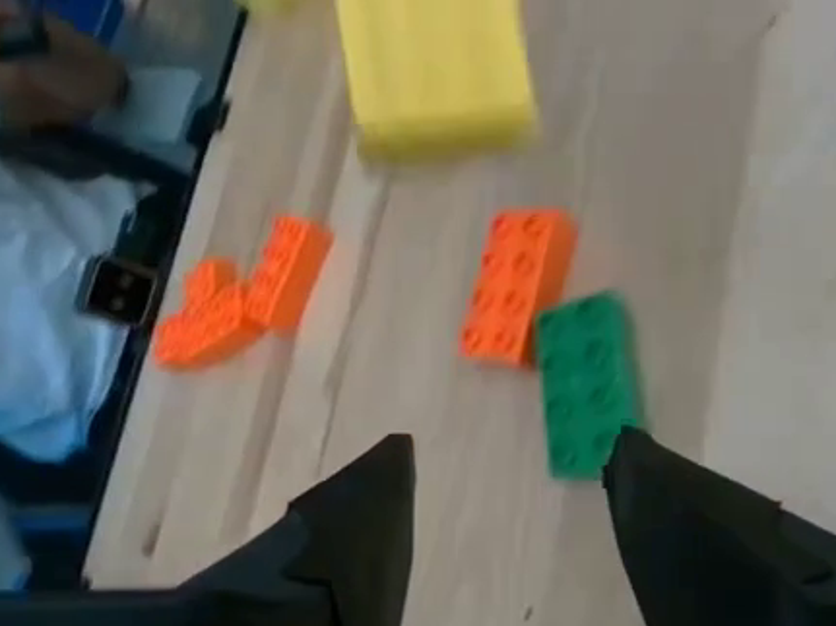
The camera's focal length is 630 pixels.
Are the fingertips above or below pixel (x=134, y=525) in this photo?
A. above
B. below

A.

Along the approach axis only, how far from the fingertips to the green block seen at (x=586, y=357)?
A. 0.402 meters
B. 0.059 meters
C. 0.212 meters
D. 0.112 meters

D.

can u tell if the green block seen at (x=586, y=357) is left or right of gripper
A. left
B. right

B.

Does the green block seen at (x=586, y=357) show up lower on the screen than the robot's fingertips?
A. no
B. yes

A.

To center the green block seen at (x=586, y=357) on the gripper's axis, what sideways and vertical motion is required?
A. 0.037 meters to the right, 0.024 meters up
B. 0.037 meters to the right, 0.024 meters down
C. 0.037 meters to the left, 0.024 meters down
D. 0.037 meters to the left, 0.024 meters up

B.

